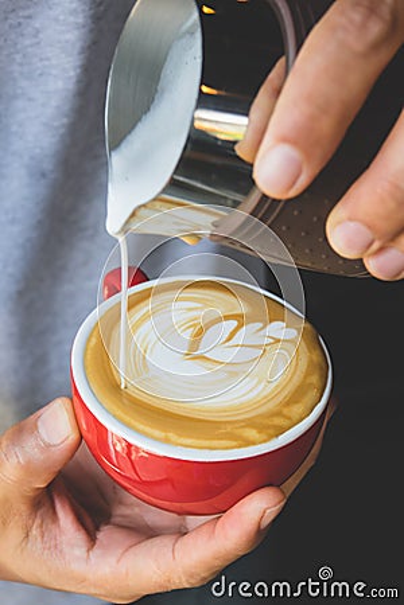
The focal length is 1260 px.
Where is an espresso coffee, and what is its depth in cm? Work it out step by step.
Pixel: (206, 365)
Edges: (85, 354), (325, 375)
Apparent span = sqrt((325 - 85)**2 + (375 - 354)**2) = 241 px
Actual span ~ 9.3 cm
Depth = focal length * actual span / apparent span = 1260 * 9.3 / 241 = 48.6 cm
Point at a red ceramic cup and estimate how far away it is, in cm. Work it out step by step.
Pixel: (179, 463)
Edges: (77, 417), (290, 473)
Apparent span = sqrt((290 - 77)**2 + (473 - 417)**2) = 220 px
Actual span ~ 7.9 cm
Depth = focal length * actual span / apparent span = 1260 * 7.9 / 220 = 45.2 cm
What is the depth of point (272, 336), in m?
0.500
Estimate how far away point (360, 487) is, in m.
0.596
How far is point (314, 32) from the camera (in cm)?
37.2
